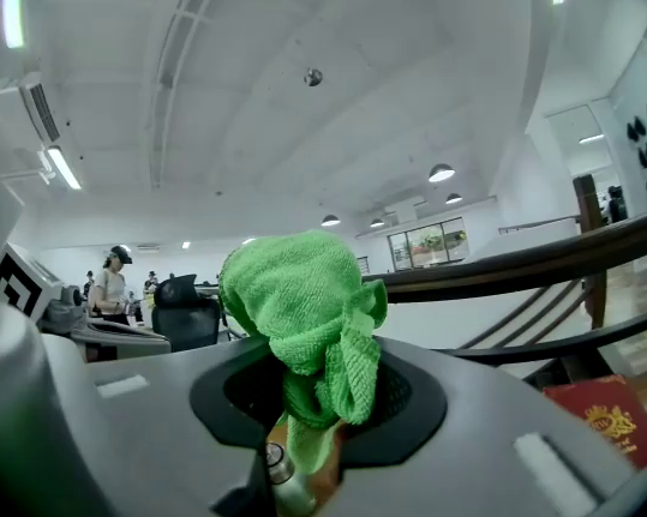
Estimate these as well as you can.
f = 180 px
Input: Determine whether point (277, 174) or point (237, 122) is closer to the camera. Use a full sentence.
Output: Depth-wise, of point (277, 174) and point (237, 122), the nearer is point (237, 122).
Input: How do point (384, 241) and point (316, 202) compare, which is closer to the camera? Use a full sentence.
Output: In this photo, of point (384, 241) and point (316, 202), the one closer to the camera is point (316, 202).
Input: Is point (191, 157) nearer to the point the photo was taken from than point (244, 209)?
Output: Yes
Input: Work out how far point (277, 174) is from point (191, 157). Use a full sentence.
Output: The Euclidean distance from point (277, 174) to point (191, 157) measures 1.89 m.
